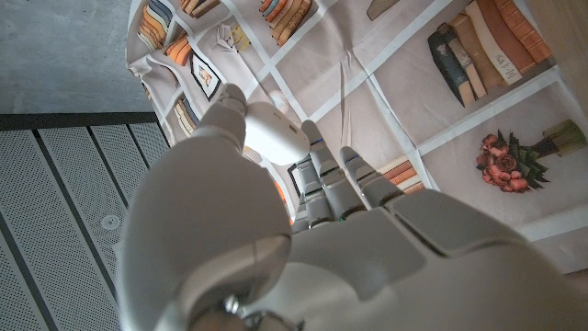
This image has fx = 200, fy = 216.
1. What distance separates the case @ (274,131) from the camera in centimeters?
Roughly 13.2 centimetres
2. Which has the larger distance to the camera, point (86,171) or point (479,57)?
Point (86,171)
3. From where this photo was taken, how far away is point (91,213) in centimeters?
Roughly 100.9 centimetres
4. How far away does point (415,118) sit from the point where this was shot in centimeters?
Roughly 35.8 centimetres
5. I'd like to know how much farther point (45,17) is than point (457,124) from where the camera is. Use centimeters.
Roughly 34.8 centimetres
